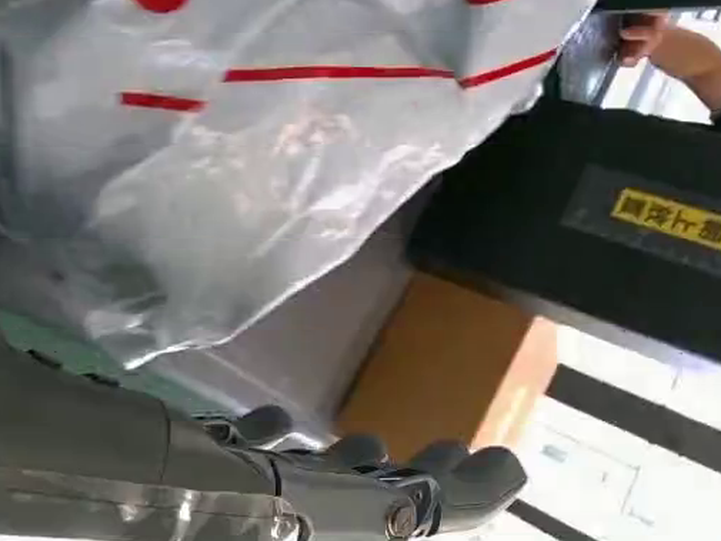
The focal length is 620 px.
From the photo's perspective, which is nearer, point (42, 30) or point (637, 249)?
point (42, 30)

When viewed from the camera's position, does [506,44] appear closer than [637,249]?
Yes

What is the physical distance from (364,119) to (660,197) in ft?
0.823

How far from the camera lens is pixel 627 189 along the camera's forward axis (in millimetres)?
394

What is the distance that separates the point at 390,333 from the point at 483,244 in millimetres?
98

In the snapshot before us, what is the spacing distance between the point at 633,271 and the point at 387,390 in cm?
18.4

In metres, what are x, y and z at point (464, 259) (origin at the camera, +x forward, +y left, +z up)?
(0.412, -0.069, 0.007)

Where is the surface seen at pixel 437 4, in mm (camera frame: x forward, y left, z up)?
(235, -29, 100)

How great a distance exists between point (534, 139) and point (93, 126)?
0.329 meters

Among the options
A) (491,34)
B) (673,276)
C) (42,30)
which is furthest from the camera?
(673,276)

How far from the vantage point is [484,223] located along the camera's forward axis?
1.367 feet

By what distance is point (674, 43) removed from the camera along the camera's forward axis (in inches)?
35.09

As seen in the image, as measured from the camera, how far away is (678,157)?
392 millimetres

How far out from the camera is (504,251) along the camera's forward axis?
15.93 inches

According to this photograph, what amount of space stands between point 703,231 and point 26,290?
1.174 feet

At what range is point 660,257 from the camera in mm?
371

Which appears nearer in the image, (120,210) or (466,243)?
(120,210)

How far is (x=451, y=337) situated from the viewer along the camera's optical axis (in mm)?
450

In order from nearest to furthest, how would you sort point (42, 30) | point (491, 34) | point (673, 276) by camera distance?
1. point (42, 30)
2. point (491, 34)
3. point (673, 276)

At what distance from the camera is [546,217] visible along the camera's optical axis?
40.5cm

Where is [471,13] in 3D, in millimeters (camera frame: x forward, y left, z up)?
(230, -41, 95)

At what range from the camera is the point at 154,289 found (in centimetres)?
18.8

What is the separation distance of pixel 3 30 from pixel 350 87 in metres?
0.102
